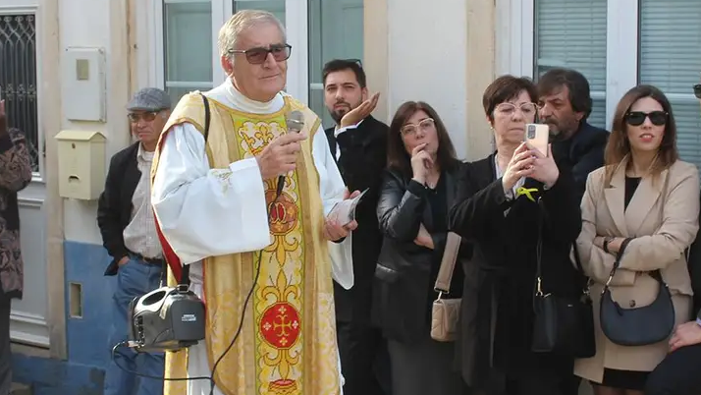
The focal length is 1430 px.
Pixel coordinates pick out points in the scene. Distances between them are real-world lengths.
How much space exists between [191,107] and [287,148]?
38 cm

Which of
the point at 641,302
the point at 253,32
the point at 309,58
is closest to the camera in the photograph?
the point at 253,32

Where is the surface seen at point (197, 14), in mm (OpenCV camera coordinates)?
(-854, -1024, 8049)

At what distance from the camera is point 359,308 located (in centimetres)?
660

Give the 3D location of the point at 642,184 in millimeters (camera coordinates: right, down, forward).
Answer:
(1173, -53, 5734)

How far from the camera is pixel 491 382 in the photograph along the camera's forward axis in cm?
585

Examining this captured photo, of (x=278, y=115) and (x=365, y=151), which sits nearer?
(x=278, y=115)

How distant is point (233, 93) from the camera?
16.0 ft

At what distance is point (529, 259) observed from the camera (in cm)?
575

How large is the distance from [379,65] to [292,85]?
2.67 ft

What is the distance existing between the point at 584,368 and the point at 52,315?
381cm

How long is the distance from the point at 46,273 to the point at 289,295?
4.10m

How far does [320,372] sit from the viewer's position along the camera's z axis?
193 inches

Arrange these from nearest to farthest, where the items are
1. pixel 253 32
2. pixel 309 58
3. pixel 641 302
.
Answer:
pixel 253 32
pixel 641 302
pixel 309 58

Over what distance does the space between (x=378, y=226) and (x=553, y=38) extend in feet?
3.94

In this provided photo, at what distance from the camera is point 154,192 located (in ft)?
15.5

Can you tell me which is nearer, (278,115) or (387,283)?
(278,115)

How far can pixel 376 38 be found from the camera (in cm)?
700

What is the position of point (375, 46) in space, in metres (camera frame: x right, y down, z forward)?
(0.12, -0.74, 7.01)

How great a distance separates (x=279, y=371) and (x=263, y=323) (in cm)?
17

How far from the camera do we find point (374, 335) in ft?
21.8

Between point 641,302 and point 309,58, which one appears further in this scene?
point 309,58

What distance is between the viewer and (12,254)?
7838mm
